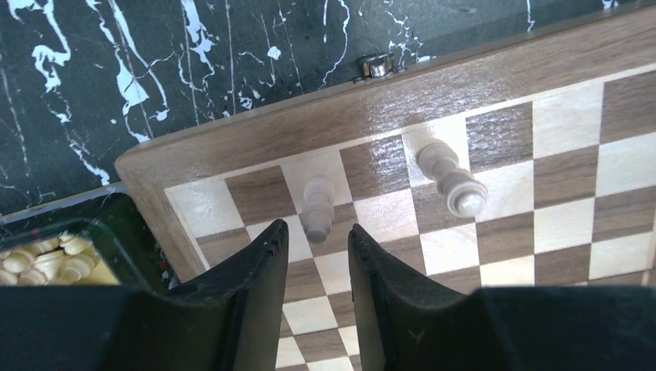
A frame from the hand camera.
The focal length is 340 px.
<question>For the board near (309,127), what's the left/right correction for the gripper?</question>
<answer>left by 0.3 cm</answer>
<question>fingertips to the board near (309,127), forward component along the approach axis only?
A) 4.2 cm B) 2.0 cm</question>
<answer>A</answer>
